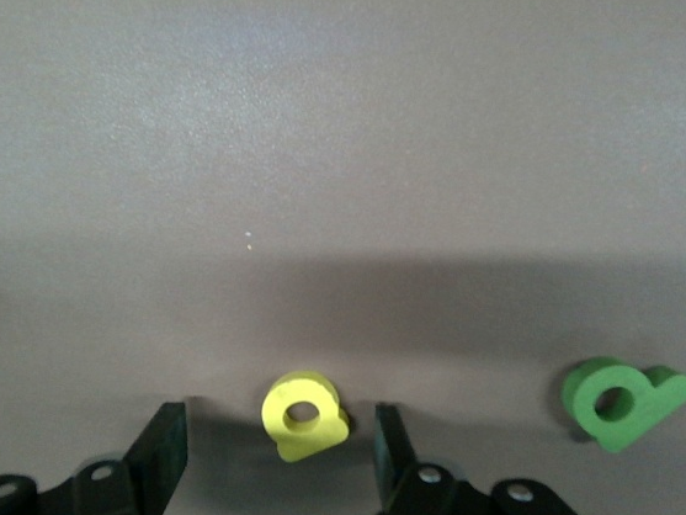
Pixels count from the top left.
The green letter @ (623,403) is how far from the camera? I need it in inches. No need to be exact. Somewhere near 6 inches.
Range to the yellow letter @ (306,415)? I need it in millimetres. Roughly 155 millimetres from the viewpoint.
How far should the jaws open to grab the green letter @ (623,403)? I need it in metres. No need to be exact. Somewhere near 0.03 metres.
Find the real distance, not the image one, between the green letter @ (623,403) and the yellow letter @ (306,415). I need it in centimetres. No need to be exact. 10 centimetres or so.
